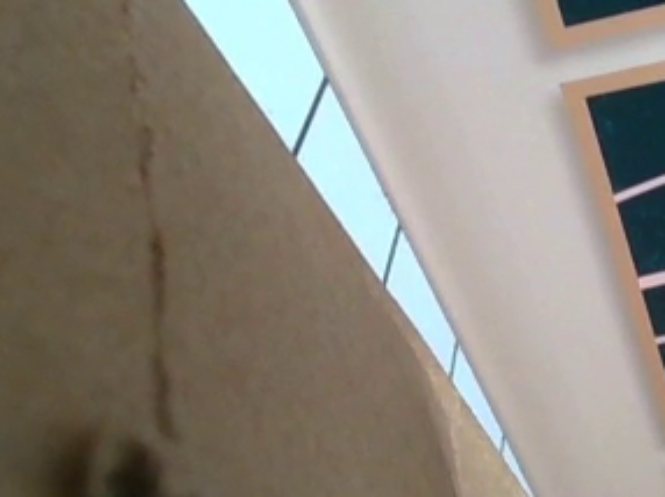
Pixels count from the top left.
quick q: the spot at pixel (652, 451) under 10 in from the cam?
A) No
B) Yes
Answer: A
Depth to the spot at pixel (296, 428), please.
A) 12.5 in
B) 2.6 in
C) 5.7 in
D) 27.4 in
Answer: B
Which has the larger depth value, the spot at pixel (224, 333) or the spot at pixel (561, 298)?
A) the spot at pixel (224, 333)
B) the spot at pixel (561, 298)
Answer: B
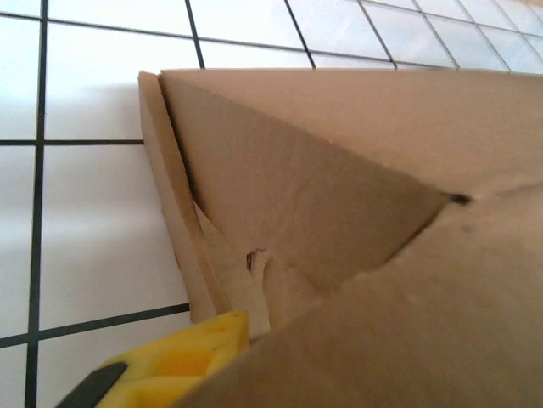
quick q: the spot at pixel (180, 14) under 4 in from the cam?
A) No
B) Yes
Answer: A
Depth to the spot at pixel (131, 198), please.
A) 7.1 in
B) 19.5 in
C) 4.3 in
D) 11.8 in
Answer: A
Which has the larger depth value, the spot at pixel (463, 57) or the spot at pixel (170, 93)?
A) the spot at pixel (463, 57)
B) the spot at pixel (170, 93)
Answer: A
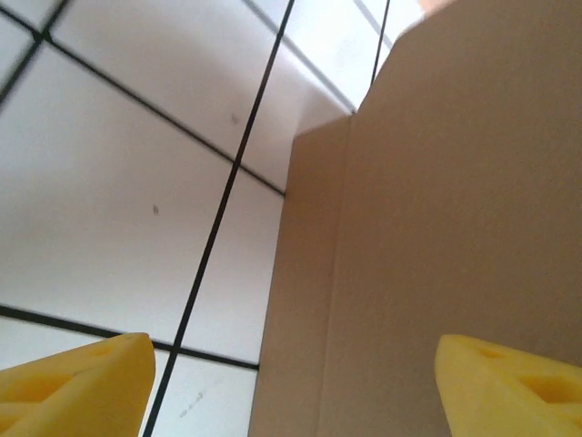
quick q: the spot at pixel (103, 286) under 8 in from the cam?
A) No
B) Yes
Answer: B
Depth to the spot at pixel (102, 70), please.
A) 6.1 in
B) 15.0 in
C) 9.6 in
Answer: A
Which has the larger depth value, the spot at pixel (299, 202) or the spot at pixel (300, 59)?
A) the spot at pixel (299, 202)
B) the spot at pixel (300, 59)
Answer: B
